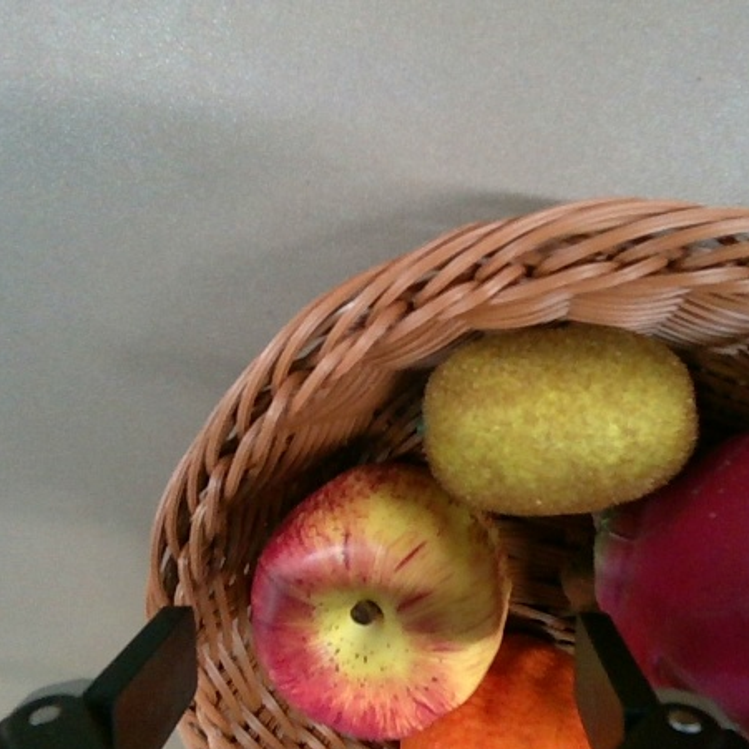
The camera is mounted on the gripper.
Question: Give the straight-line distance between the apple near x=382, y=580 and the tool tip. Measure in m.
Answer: 0.021 m

